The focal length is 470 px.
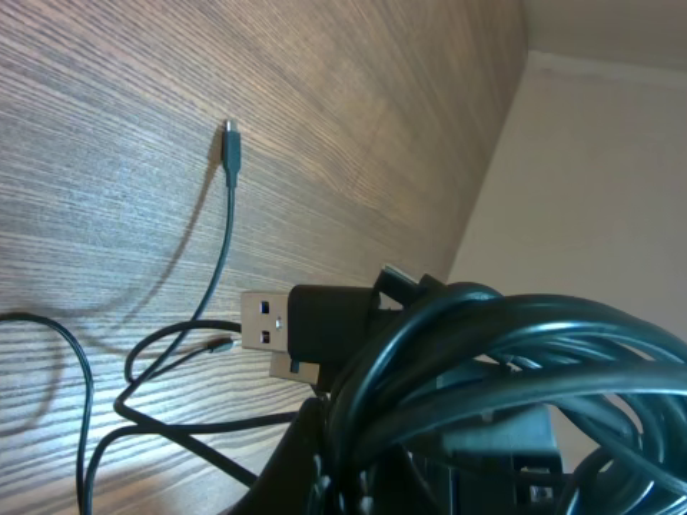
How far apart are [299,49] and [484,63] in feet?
1.384

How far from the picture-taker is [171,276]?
0.287 metres

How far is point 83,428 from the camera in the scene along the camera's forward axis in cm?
26.7

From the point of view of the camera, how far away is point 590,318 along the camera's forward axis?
91 millimetres

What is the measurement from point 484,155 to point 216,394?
24.55 inches

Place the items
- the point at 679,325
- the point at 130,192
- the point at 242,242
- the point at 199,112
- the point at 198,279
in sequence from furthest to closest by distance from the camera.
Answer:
the point at 679,325, the point at 242,242, the point at 198,279, the point at 199,112, the point at 130,192

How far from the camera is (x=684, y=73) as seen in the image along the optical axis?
76.3cm

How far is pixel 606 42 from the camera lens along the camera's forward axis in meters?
0.754

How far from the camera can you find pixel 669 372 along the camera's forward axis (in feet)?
0.286

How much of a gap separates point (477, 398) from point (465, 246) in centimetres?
81.0

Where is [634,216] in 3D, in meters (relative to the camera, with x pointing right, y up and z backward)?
(0.487, 0.068, -0.768)

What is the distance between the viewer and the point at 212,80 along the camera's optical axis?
0.870ft

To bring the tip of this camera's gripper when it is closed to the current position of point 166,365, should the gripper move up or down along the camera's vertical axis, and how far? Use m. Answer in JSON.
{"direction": "down", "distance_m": 0.038}

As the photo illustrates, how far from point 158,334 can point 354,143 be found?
236 millimetres

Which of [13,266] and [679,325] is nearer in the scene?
[13,266]

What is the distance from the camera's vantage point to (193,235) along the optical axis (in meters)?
0.292

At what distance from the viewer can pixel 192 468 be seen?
1.228 feet

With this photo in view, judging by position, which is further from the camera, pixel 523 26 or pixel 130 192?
pixel 523 26

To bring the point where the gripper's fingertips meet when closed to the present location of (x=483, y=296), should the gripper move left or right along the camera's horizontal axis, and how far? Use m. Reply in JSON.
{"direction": "right", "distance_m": 0.029}

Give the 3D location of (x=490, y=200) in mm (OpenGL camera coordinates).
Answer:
(271, 105, -857)

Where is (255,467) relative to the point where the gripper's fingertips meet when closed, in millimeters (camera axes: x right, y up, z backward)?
(-89, -179, -374)

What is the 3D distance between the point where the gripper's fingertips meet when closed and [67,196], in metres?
0.187

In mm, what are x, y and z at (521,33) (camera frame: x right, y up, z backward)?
(290, 364, -749)

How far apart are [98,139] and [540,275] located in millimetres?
758

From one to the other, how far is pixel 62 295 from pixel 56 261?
0.064 ft

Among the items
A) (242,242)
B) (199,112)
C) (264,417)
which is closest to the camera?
(199,112)

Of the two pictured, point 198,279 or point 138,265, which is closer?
point 138,265
